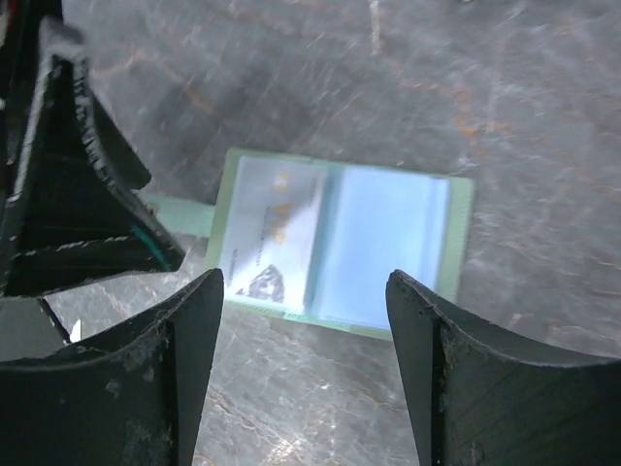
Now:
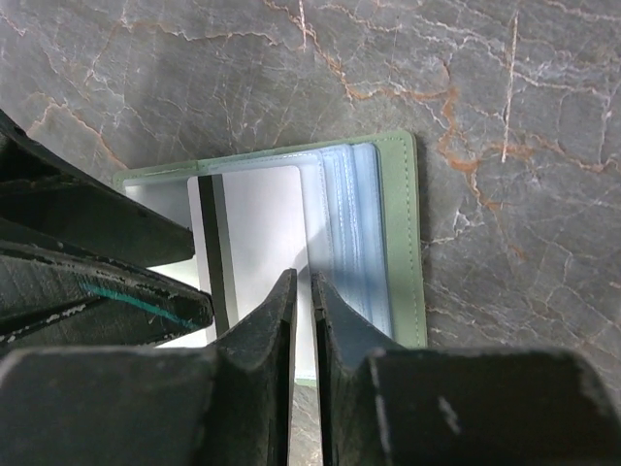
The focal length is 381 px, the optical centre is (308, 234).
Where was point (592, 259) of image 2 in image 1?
[533, 186]
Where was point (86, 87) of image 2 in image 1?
[182, 48]
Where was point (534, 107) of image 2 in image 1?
[506, 105]
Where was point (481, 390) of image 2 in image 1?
on the gripper
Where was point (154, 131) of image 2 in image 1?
[245, 88]
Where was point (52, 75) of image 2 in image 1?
[147, 33]
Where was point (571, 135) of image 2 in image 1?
[523, 122]
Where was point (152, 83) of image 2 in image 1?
[250, 54]
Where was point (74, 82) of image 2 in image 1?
[169, 41]
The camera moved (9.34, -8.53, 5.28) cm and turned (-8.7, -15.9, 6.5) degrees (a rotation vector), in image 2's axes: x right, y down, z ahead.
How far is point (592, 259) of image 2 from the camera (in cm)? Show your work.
In image 1: (533, 186)
Lens distortion: small
Without the rotation = (533, 186) rotated by (8.7, 15.9, -6.5) degrees = (711, 64)
Parallax in y = 64 − 259 = -195 px
Pixels from centre = 64 − 234 = -170 px
Depth = (focal length × move down − pixels from centre × move ahead) ÷ parallax = (381 × (-8.53) − (-170) × 5.28) ÷ (-195) = (-3249.93 − (-897.6)) ÷ (-195) = -2352.33 ÷ (-195) = 12.1 cm
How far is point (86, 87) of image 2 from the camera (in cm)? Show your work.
In image 1: (182, 48)
Lens distortion: small
Without the rotation = (182, 48) rotated by (8.7, 15.9, -6.5) degrees = (263, -5)
Parallax in x = 263 − 86 = 177 px
Pixels from centre = 263 − 308 = -45 px
Depth = (focal length × move right − pixels from centre × move ahead) ÷ parallax = (381 × 9.34 − (-45) × 5.28) ÷ 177 = (3558.54 − (-237.6)) ÷ 177 = 3796.14 ÷ 177 = 21.4 cm
